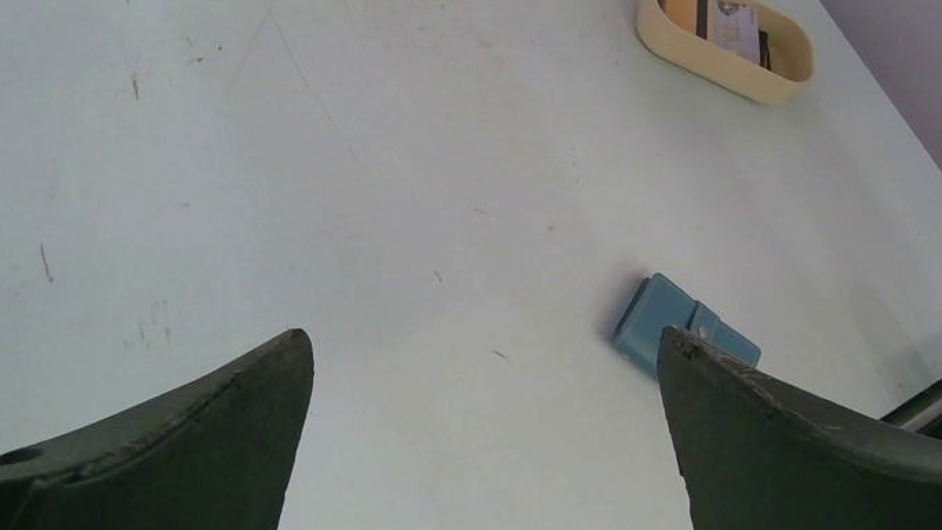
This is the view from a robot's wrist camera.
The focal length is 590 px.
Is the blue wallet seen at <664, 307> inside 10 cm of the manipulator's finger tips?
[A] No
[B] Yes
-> [A]
